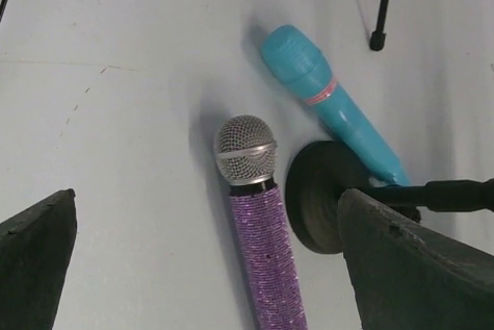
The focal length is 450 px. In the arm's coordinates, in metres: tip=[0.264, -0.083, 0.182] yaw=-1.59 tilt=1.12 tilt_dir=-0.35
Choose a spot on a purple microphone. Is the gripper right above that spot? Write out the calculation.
Purple microphone: at (242, 141)
Going straight down, the gripper lands at: (60, 203)
Error right in the picture ≈ 0.120 m
Error up in the picture ≈ 0.045 m
Picture right, in the arm's axes = (cos(yaw), sin(yaw)) = (cos(-1.59), sin(-1.59)) = (-0.019, -1.000)
Picture up, in the arm's axes = (-sin(yaw), cos(yaw)) = (1.000, -0.019)
Move = error right × picture right + error up × picture up = 0.120 × (-0.019, -1.000) + 0.045 × (1.000, -0.019) = (0.043, -0.121) m
Target = tip + move = (0.264, -0.083) + (0.043, -0.121) = (0.307, -0.204) m
Distance to move = √(0.043² + (-0.121)²) = 0.128 m
Lined up (within 0.02 m)? 0.128 ≥ 0.02, so no
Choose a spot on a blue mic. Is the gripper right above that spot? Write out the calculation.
Blue mic: at (294, 59)
Going straight down, the gripper lands at: (60, 203)
Error right in the picture ≈ 0.183 m
Error up in the picture ≈ 0.122 m
Picture right, in the arm's axes = (cos(yaw), sin(yaw)) = (cos(-1.59), sin(-1.59)) = (-0.019, -1.000)
Picture up, in the arm's axes = (-sin(yaw), cos(yaw)) = (1.000, -0.019)
Move = error right × picture right + error up × picture up = 0.183 × (-0.019, -1.000) + 0.122 × (1.000, -0.019) = (0.119, -0.185) m
Target = tip + move = (0.264, -0.083) + (0.119, -0.185) = (0.383, -0.268) m
Distance to move = √(0.119² + (-0.185)²) = 0.220 m
Lined up (within 0.02 m)? 0.220 ≥ 0.02, so no
